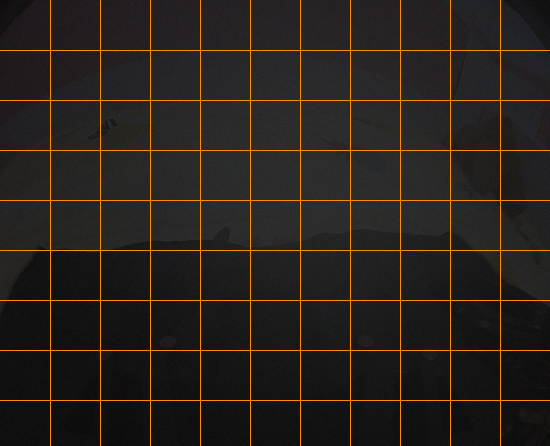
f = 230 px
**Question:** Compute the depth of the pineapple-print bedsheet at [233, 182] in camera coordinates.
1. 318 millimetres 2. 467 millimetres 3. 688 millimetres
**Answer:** 1

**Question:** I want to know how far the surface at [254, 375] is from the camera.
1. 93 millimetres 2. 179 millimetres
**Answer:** 1

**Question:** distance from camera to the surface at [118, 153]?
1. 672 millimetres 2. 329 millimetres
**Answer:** 2

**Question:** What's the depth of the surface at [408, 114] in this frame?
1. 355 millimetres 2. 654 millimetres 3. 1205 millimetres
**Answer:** 2

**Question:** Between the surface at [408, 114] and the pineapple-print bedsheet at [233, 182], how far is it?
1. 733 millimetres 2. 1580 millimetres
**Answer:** 1

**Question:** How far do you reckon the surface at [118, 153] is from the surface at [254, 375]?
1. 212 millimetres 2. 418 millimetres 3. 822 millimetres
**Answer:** 2

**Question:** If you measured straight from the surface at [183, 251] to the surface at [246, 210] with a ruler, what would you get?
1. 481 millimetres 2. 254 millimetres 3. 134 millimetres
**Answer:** 3

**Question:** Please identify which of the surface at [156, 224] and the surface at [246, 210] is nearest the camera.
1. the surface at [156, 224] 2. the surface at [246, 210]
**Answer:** 1

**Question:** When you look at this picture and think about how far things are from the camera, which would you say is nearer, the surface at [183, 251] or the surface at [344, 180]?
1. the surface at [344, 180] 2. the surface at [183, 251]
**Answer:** 2

